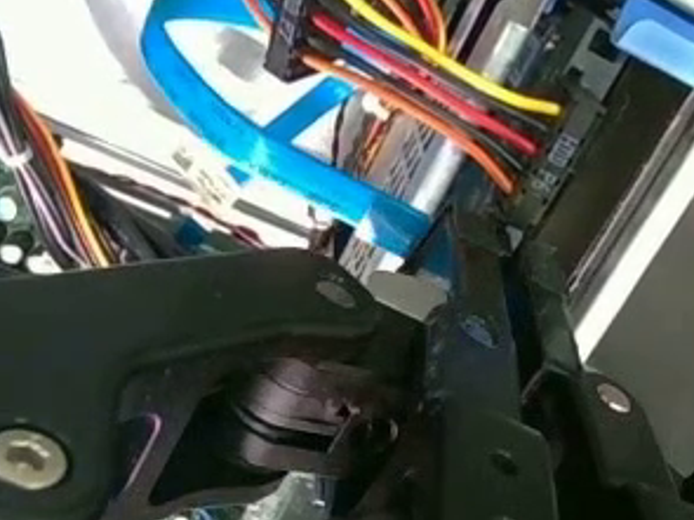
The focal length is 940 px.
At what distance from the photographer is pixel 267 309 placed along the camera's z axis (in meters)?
0.106

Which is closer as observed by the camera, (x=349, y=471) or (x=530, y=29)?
(x=349, y=471)

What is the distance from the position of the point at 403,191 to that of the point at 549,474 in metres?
0.106

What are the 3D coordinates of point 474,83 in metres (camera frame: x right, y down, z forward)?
(0.021, -0.028, 0.152)

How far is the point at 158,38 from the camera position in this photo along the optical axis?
17.4 cm

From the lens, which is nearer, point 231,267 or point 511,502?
point 511,502

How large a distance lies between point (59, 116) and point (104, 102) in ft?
0.051

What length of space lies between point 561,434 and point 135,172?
7.31 inches

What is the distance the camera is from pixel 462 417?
0.324 feet

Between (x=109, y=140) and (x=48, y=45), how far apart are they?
0.034 metres

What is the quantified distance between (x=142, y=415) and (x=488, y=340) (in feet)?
0.163

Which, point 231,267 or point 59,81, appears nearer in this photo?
point 231,267

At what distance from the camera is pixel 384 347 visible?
0.392 feet

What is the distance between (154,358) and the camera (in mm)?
90

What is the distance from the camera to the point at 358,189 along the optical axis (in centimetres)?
16.8

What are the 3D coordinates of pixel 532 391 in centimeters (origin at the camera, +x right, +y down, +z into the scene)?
(2.6, 1.9, 12.9)

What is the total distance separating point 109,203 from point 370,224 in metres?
0.114

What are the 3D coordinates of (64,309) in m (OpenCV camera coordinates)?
(-0.027, 0.005, 0.091)

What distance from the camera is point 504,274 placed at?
14.8cm

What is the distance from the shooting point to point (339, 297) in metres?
0.116

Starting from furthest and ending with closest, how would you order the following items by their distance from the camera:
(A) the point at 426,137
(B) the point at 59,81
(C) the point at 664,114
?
1. (B) the point at 59,81
2. (A) the point at 426,137
3. (C) the point at 664,114

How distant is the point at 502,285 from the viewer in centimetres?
14.0

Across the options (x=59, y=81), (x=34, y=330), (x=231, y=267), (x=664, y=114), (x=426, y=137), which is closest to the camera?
(x=34, y=330)
